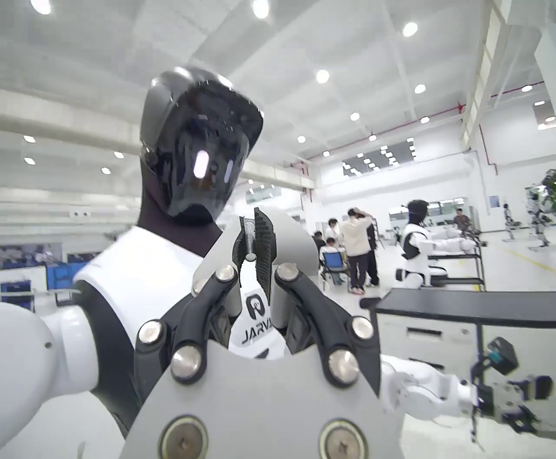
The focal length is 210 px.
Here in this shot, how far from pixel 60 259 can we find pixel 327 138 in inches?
300.84

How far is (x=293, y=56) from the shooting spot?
3.400 m

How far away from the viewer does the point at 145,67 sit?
3.218 meters

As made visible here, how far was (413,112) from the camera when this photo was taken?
195.02 inches

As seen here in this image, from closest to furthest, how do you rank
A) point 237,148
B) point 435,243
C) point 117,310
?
point 117,310, point 237,148, point 435,243

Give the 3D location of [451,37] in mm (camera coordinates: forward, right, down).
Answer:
(3034, 3092, -3111)

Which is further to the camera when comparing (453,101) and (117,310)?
(453,101)

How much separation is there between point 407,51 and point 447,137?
327.4 centimetres

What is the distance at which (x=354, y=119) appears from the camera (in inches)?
206.09

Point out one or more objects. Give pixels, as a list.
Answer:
- small spring [249,243]

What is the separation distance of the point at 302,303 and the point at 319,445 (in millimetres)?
40

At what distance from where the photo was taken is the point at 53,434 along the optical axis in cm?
131.9

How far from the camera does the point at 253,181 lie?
679.6 cm

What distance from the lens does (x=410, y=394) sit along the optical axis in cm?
38.1

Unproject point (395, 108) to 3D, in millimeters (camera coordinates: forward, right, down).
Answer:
(4856, 3127, -2814)

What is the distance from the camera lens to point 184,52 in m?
3.092

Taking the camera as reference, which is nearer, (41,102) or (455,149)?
(41,102)

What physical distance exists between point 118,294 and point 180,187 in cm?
16.2
